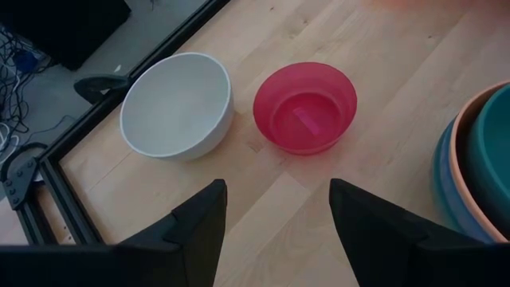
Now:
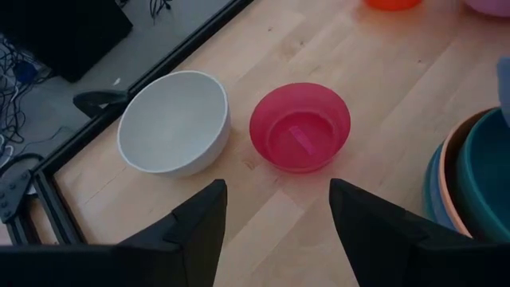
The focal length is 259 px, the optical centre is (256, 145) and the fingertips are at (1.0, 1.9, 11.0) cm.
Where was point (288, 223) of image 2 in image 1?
[294, 205]
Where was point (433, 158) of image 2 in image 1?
[444, 134]
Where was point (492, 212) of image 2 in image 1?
[506, 190]
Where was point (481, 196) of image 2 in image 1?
[494, 172]
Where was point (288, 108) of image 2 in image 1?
[293, 89]
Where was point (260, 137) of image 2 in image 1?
[264, 120]
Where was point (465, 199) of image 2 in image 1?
[477, 176]
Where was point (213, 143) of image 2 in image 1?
[216, 127]
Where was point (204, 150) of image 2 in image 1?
[208, 133]
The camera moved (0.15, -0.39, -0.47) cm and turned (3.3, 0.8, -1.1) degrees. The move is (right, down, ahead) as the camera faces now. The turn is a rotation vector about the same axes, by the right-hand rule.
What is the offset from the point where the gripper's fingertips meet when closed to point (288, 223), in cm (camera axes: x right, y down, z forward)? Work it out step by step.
Same point in image 1: (294, 205)
Lens distortion: small
Without the rotation = (294, 205) rotated by (-3.3, -0.8, 1.1) degrees = (290, 222)
Parallax in x = 290 - 288 = 2 px, too small to triangulate
Depth by eye ≈ 29.9 cm
Right of the camera = (x - centre x) · depth / focal length = (288 - 256) · 29.9 / 259 = 3.7 cm
Down from the camera = (y - centre y) · depth / focal length = (223 - 145) · 29.9 / 259 = 9.0 cm
Offset = (right, down, depth) - fingertips = (3.7, 9.0, 29.9) - (1.0, 1.9, 11.0) = (2.7, 7.1, 18.9) cm
Would the fingertips close on that exact spot? no
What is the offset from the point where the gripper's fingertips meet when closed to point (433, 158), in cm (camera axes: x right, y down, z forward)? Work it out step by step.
Same point in image 1: (444, 134)
Lens distortion: small
Without the rotation = (444, 134) rotated by (-3.3, -0.8, 1.1) degrees = (438, 152)
Parallax in y = 152 - 158 = -6 px, too small to triangulate
Depth by eye ≈ 21.9 cm
Right of the camera ≈ 15.2 cm
Down from the camera ≈ 1.1 cm
Offset = (right, down, depth) - fingertips = (15.2, 1.1, 21.9) - (1.0, 1.9, 11.0) = (14.2, -0.8, 10.9) cm
Would the fingertips close on that exact spot? no
